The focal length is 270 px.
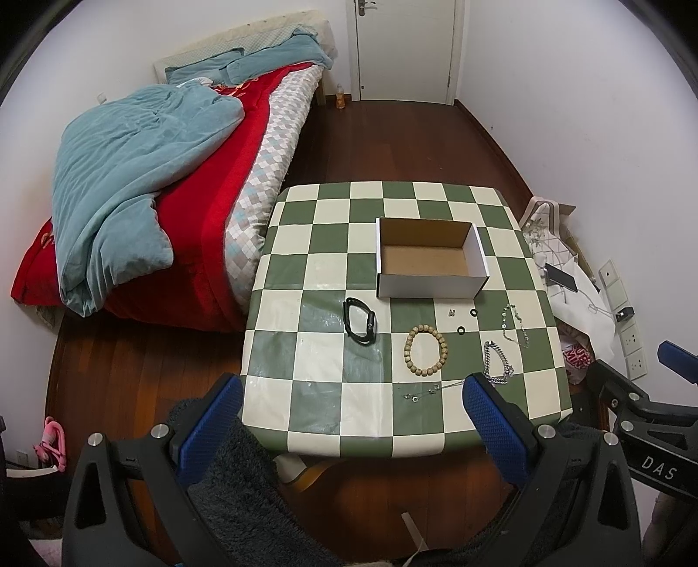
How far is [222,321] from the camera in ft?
2.106

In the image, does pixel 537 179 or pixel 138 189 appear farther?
pixel 537 179

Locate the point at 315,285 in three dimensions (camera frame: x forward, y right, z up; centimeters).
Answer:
(46.9, -6.3, 1.9)

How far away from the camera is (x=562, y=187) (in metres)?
0.855

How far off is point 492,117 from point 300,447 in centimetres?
203.7

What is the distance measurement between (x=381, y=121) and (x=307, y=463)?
6.749 ft

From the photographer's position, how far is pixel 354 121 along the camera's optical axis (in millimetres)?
1677

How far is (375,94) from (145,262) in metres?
2.299

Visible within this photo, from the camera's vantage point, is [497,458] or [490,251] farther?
[490,251]

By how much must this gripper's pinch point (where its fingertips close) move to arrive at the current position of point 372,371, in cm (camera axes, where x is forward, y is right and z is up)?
(26.0, 3.3, -7.8)

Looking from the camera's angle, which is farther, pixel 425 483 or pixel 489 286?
pixel 425 483

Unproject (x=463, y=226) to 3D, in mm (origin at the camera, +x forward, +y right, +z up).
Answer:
(448, 206, 127)

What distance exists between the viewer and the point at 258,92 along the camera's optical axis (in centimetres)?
97.1

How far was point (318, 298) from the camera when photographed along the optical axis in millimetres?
457

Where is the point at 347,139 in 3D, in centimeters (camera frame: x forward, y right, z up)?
(152.5, -2.4, 101.2)

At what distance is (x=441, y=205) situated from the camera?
559mm

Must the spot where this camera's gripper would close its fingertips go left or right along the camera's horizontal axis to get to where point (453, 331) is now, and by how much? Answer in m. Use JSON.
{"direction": "right", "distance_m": 0.168}

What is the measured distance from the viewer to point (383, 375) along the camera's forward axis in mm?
387

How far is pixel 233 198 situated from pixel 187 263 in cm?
18.3

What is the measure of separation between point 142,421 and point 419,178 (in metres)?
1.720

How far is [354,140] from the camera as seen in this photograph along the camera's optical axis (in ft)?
4.973

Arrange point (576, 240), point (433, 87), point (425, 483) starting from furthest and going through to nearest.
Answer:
point (433, 87) → point (576, 240) → point (425, 483)

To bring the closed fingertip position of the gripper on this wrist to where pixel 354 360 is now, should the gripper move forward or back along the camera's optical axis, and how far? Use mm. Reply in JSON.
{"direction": "forward", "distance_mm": 270}

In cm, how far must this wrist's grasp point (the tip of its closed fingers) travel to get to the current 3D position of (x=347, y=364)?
27.6

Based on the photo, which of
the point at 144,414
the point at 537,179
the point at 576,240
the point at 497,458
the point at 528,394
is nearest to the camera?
the point at 497,458

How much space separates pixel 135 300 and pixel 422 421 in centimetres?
79.9

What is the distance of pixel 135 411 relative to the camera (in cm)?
74.4
